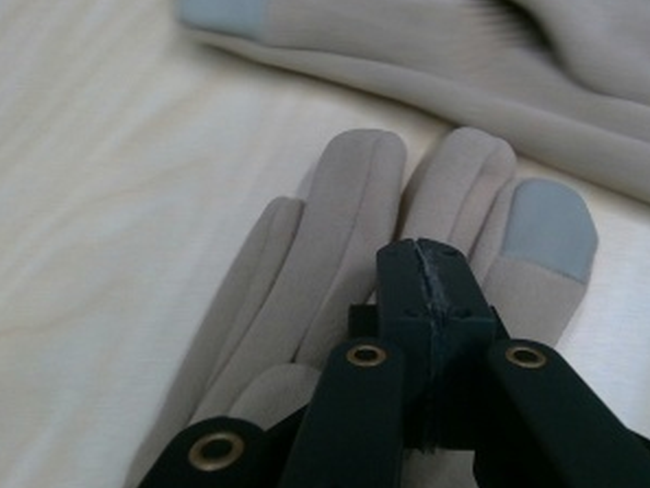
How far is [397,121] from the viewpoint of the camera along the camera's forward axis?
142 mm

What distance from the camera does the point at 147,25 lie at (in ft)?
0.52

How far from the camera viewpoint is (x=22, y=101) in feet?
0.49

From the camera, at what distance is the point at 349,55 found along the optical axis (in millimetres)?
144

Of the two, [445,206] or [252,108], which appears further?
[252,108]

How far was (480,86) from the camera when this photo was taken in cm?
13.5

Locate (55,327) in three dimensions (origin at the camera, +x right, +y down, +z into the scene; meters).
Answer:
(-0.067, 0.021, 0.126)

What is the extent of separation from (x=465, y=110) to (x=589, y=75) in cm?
4.4

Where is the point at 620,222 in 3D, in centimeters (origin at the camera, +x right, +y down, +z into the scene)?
(8.3, -0.6, 12.5)

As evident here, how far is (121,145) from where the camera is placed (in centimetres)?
14.4

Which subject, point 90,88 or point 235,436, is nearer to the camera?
point 235,436

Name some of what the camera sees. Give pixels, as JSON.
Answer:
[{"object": "beige fabric glove", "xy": [349, 259]}]

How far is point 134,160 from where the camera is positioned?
14.2cm

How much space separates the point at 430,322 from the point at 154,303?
0.08 m

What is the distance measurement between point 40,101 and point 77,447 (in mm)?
99

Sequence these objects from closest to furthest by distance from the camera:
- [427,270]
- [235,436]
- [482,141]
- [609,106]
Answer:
[235,436] → [427,270] → [482,141] → [609,106]

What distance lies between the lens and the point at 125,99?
0.15 metres

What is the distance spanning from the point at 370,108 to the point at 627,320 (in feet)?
0.31
